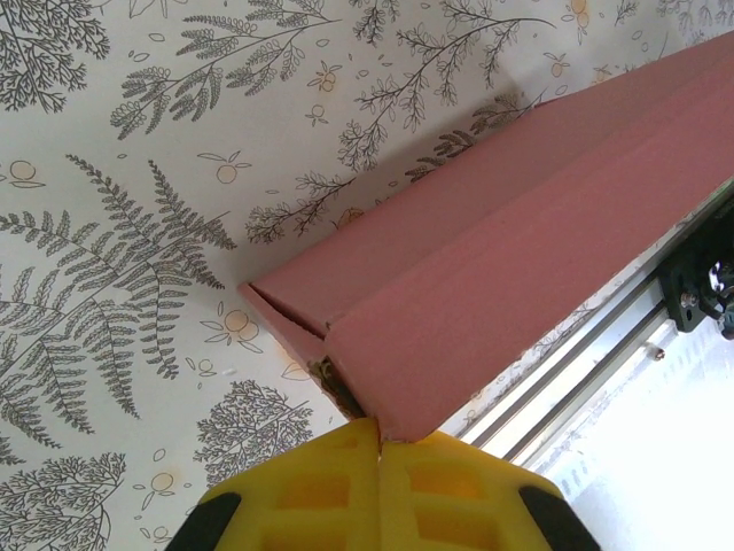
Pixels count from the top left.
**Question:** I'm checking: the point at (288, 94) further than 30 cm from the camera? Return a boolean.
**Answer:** False

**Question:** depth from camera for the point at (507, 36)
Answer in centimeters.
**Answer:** 25.0 cm.

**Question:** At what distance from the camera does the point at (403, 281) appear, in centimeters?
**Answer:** 9.9 cm.

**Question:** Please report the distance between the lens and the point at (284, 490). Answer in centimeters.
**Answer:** 6.9 cm.

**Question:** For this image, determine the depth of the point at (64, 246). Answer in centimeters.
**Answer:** 17.3 cm.

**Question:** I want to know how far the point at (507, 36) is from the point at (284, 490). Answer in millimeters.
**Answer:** 264 mm.

